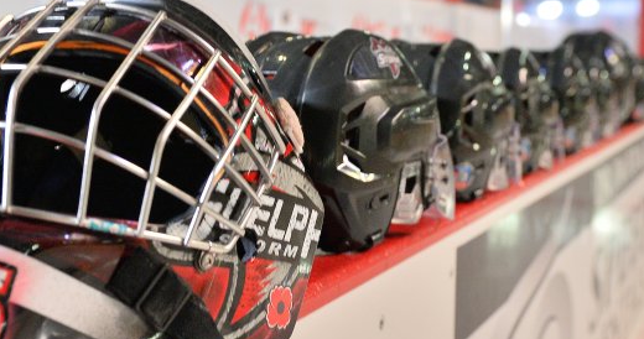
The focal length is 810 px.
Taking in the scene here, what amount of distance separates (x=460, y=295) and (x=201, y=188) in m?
0.67

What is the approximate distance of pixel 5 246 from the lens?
541mm

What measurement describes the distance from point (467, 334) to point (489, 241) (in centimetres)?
18

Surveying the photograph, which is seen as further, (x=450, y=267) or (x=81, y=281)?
(x=450, y=267)

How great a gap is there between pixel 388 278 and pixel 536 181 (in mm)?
698

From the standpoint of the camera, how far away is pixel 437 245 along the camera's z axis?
114 centimetres

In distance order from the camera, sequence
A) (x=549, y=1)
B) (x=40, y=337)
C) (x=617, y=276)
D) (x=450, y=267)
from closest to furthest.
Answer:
(x=40, y=337), (x=450, y=267), (x=617, y=276), (x=549, y=1)

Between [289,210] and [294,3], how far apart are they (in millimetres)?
3405

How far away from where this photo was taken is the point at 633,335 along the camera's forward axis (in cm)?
286

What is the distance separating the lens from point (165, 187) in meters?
0.55

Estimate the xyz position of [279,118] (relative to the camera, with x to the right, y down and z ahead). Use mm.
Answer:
(-39, -47, 740)

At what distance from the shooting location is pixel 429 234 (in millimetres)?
1112

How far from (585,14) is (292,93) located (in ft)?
29.1

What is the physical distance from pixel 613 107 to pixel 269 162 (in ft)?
6.70

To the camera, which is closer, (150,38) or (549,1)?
(150,38)

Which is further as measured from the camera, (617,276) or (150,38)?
(617,276)

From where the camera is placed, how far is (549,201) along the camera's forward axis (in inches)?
66.3

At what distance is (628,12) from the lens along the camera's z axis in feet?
30.3

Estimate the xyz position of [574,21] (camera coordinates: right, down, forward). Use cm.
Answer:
(280, -164, 907)

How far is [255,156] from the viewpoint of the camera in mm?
659

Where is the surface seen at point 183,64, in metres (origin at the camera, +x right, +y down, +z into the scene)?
(-0.11, -0.08, 0.62)

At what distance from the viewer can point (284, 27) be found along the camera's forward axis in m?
3.99

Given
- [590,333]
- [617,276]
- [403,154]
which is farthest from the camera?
[617,276]
